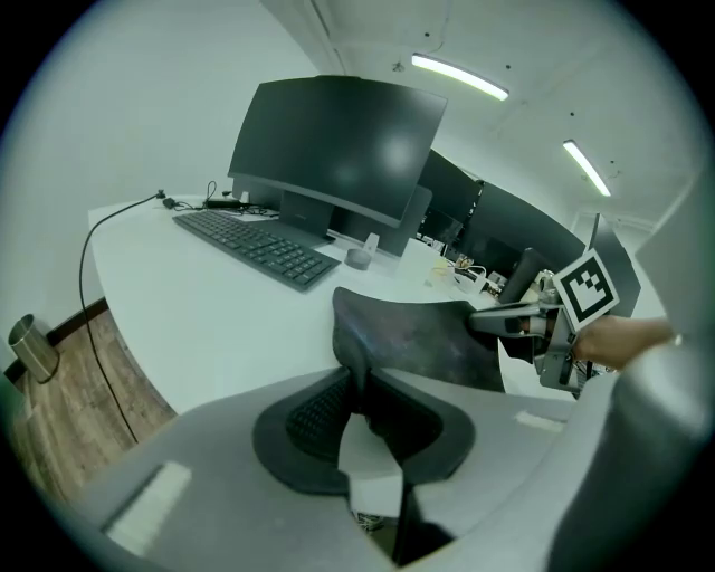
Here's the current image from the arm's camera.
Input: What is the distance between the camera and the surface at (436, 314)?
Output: about 20.1cm
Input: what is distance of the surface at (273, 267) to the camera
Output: about 23.0cm
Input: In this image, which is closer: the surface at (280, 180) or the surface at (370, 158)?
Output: the surface at (370, 158)
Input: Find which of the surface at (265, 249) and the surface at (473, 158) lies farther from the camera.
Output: the surface at (473, 158)
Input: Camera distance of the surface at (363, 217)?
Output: about 53.2cm
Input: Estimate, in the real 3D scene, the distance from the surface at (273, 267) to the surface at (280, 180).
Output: about 28.0cm
